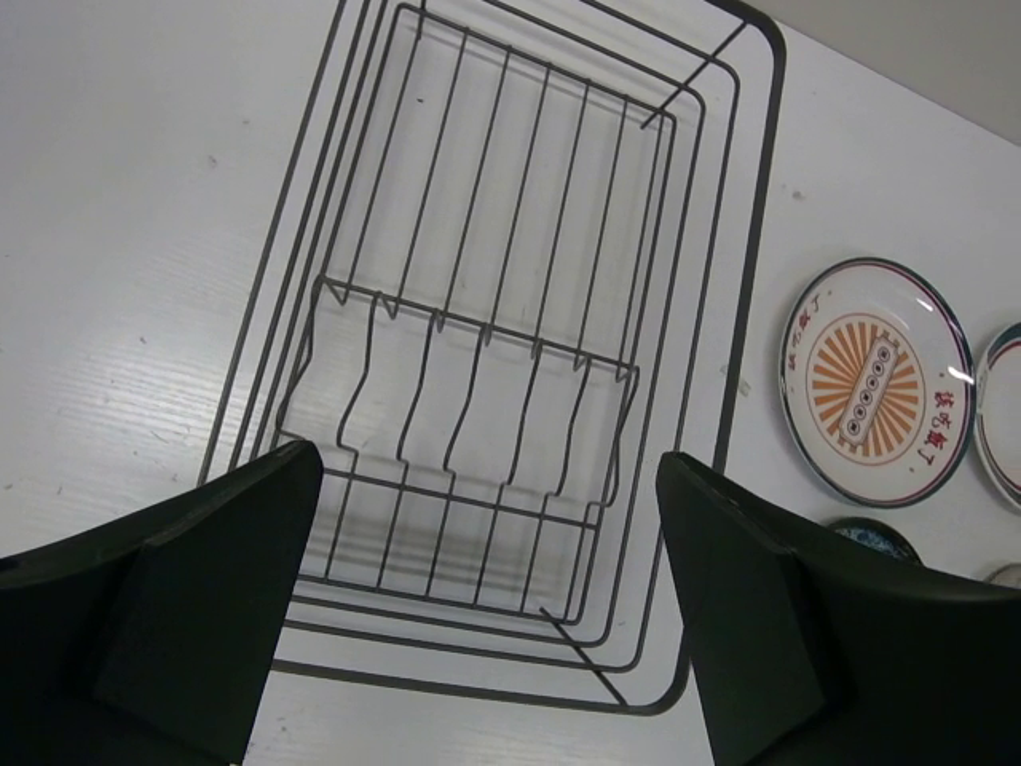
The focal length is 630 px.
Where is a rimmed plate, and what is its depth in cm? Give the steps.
Pixel: (878, 371)
Edges: (878, 259), (878, 506)
Size in the image = 506 - 259 = 247 px
True size ≈ 20.6 cm
Depth = focal length · true size / size in the image = 630 · 20.6 / 247 = 52.5 cm
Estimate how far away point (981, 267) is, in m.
0.569
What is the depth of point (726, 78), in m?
0.503
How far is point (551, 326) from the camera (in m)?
0.436
